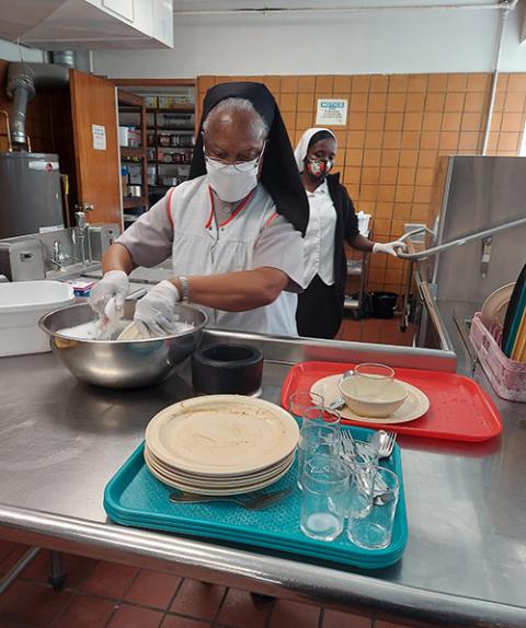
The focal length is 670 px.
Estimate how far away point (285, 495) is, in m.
1.034
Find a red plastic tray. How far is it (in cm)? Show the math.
Pixel: (442, 393)
Edges: (288, 373), (499, 419)
Size in pixels = √((499 - 288)² + (419 - 373)²) = 216 px
True size ≈ 43.6 cm
Distance = focal length × true size / size in pixels = 670 × 43.6 / 216 = 135.2 cm
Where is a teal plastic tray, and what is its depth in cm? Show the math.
Pixel: (242, 523)
Edges: (104, 497), (407, 538)
Size in pixels = √((407 - 104)² + (538 - 497)²) = 306 px
True size ≈ 44.3 cm
Distance = focal length × true size / size in pixels = 670 × 44.3 / 306 = 97.0 cm
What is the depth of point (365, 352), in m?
1.557
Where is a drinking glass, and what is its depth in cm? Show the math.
Pixel: (323, 497)
Edges: (321, 539), (326, 455)
Size in pixels = √((326 - 321)² + (539 - 455)²) = 84 px
True size ≈ 12.2 cm
Distance = focal length × true size / size in pixels = 670 × 12.2 / 84 = 97.3 cm
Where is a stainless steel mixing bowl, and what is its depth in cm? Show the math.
Pixel: (122, 351)
Edges: (52, 347), (192, 349)
Size in pixels = √((192 - 52)² + (349 - 347)²) = 140 px
True size ≈ 27.3 cm
Distance = focal length × true size / size in pixels = 670 × 27.3 / 140 = 130.7 cm
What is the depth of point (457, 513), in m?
1.038
